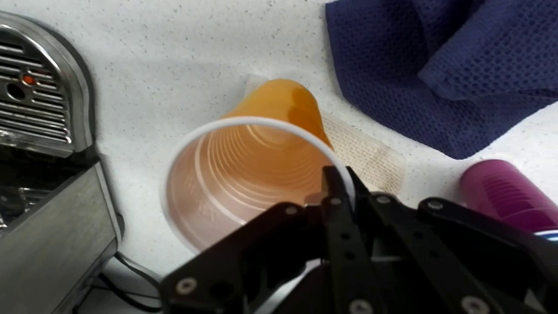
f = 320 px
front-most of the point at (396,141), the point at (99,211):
point at (396,141)
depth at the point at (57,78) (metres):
0.325
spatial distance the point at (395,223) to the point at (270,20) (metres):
0.249
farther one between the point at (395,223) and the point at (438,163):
point at (438,163)
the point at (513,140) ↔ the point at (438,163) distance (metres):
0.072
